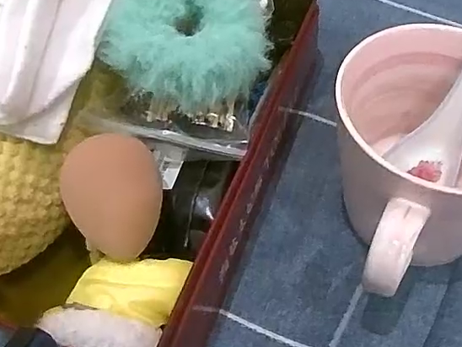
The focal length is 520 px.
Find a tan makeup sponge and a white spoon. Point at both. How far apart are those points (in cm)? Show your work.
Tan makeup sponge: pixel (110, 176), depth ≈ 19.0 cm
White spoon: pixel (428, 154), depth ≈ 24.4 cm
Difference across the image ≈ 13.8 cm
Depth difference = 24.4 − 19.0 = 5.4 cm
Distance = √(difference across the image² + depth difference²) = √(13.8² + 5.4²) = 14.8 cm
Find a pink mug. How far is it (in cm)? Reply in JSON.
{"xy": [395, 78], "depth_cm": 23.8}
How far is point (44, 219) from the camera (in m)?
0.212
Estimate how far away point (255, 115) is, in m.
0.232
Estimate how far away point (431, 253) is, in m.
0.222
